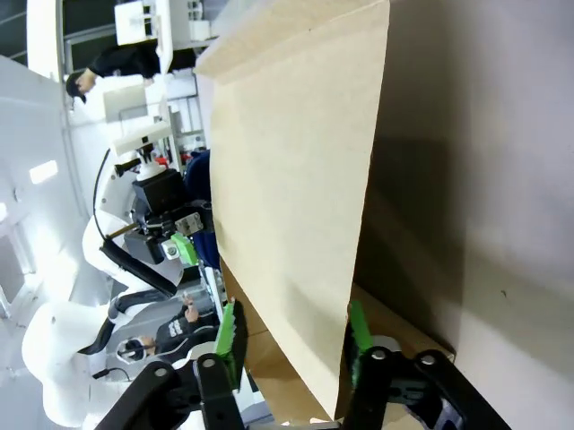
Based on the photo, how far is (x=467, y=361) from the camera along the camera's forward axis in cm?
16.2

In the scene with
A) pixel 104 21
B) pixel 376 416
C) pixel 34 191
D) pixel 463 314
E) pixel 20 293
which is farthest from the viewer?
pixel 104 21

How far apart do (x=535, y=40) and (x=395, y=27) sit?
87mm

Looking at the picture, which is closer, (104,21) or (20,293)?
(20,293)

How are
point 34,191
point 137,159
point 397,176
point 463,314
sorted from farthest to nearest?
point 34,191
point 137,159
point 397,176
point 463,314

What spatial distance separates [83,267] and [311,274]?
16.724 feet

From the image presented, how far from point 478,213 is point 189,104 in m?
5.44

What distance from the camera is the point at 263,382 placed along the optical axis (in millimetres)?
383

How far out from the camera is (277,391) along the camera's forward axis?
14.45 inches

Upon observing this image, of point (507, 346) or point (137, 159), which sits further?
point (137, 159)

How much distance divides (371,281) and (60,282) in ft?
13.43

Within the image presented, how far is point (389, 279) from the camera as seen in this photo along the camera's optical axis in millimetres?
225

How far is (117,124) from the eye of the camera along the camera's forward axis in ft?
15.97

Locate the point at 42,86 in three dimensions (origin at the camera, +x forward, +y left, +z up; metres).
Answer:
(3.437, 3.510, 1.961)

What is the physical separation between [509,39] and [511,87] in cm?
2.1

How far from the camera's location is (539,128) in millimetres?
97

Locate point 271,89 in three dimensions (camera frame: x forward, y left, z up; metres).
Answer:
(0.166, 0.009, 0.072)

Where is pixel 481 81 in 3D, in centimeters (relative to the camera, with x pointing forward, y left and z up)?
(11.7, -8.6, 6.3)

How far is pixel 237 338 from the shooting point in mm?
126

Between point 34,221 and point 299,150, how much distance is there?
153.67 inches

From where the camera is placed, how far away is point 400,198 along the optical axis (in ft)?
0.64

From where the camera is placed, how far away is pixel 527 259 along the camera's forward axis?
116mm
